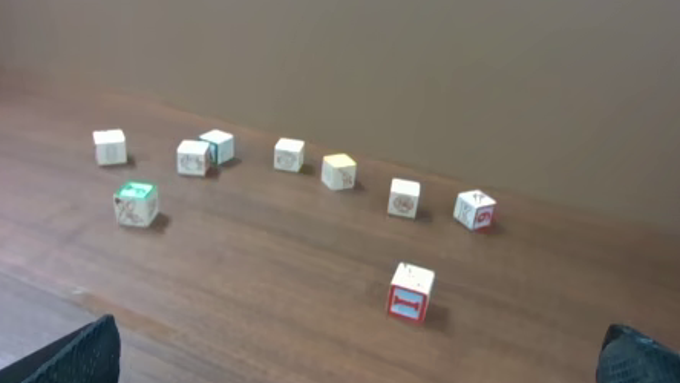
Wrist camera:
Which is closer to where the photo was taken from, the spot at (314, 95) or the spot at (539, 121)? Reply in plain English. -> When the spot at (314, 95) and the spot at (539, 121) are compared by distance to the camera, the closer is the spot at (539, 121).
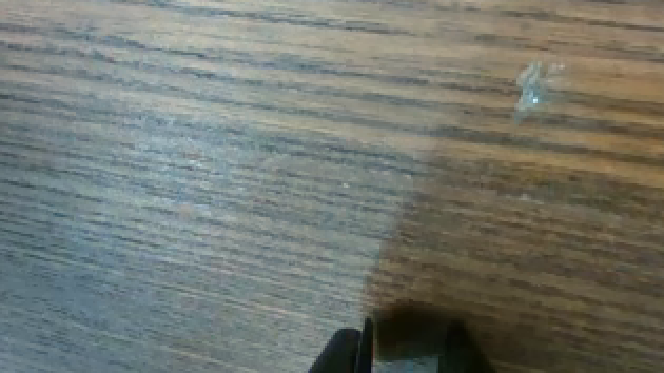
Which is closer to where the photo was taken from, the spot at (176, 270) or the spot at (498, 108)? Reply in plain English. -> When the spot at (176, 270) and the spot at (498, 108) are compared by distance to the camera, the closer is the spot at (498, 108).
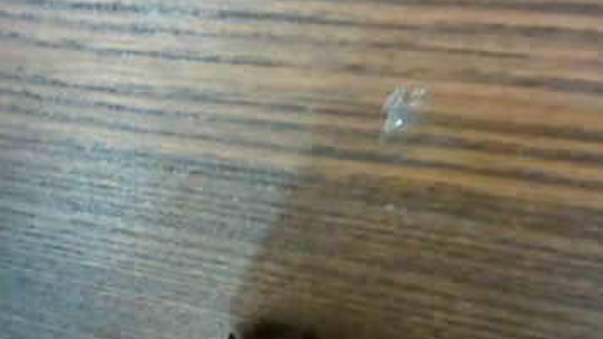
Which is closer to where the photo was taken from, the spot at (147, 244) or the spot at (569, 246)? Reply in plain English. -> When the spot at (147, 244) and the spot at (569, 246) are compared by distance to the camera, the closer is the spot at (569, 246).
